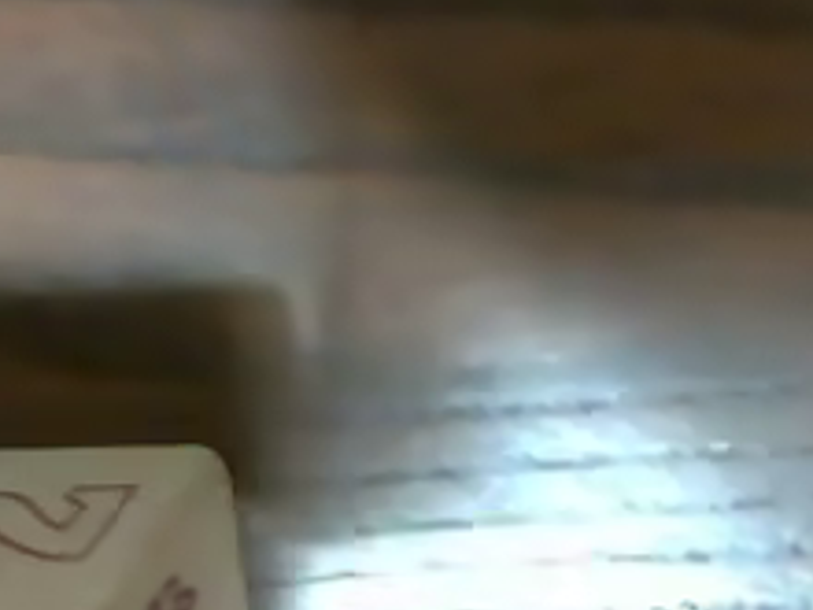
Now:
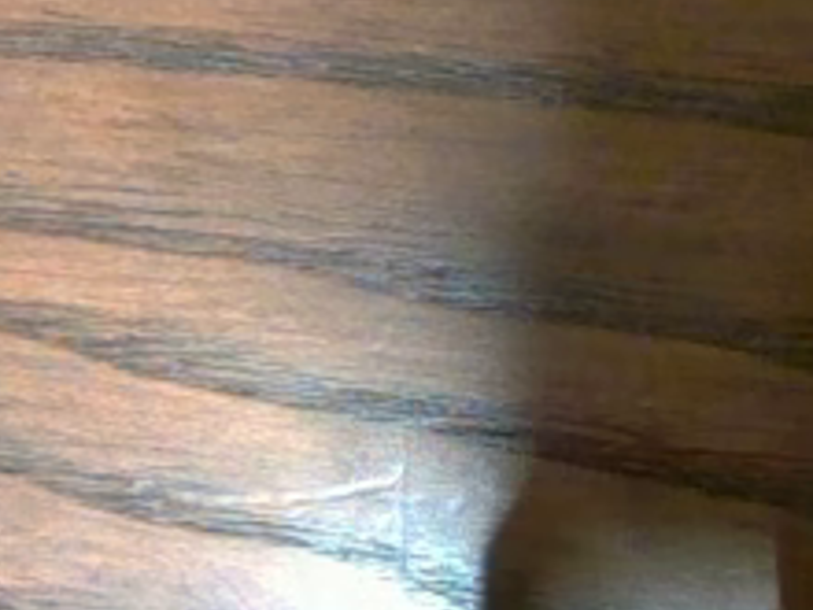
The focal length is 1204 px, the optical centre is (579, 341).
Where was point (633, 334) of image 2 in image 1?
out of view
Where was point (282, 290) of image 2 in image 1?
out of view
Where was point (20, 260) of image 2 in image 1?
out of view
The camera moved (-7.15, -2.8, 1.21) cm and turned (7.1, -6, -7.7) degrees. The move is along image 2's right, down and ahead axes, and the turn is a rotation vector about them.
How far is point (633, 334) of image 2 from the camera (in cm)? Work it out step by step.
In image 1: out of view, so can't triangulate
Estimated depth ≈ 9.7 cm
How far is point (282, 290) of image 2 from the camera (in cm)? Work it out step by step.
In image 1: out of view, so can't triangulate
Estimated depth ≈ 10.2 cm
